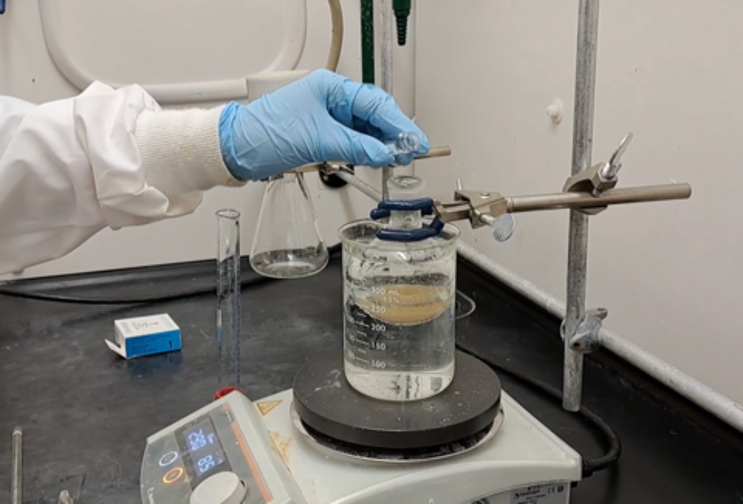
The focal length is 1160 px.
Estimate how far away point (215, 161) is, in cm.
81.5
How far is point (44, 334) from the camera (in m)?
1.03
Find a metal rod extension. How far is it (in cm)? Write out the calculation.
Pixel: (598, 201)
Edges: (508, 206), (691, 190)
Size in the image = sqrt((691 - 508)^2 + (206 - 190)^2) = 184 px
Actual size ≈ 11.8 cm
Distance = focal length * actual size / size in the image = 1160 * 11.8 / 184 = 74.4 cm
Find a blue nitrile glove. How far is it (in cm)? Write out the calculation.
Pixel: (313, 127)
Edges: (220, 138), (407, 118)
Size in the image = sqrt((407 - 220)^2 + (138 - 118)^2) = 188 px
Actual size ≈ 13.3 cm
Distance = focal length * actual size / size in the image = 1160 * 13.3 / 188 = 82.1 cm
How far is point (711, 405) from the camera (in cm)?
81.5
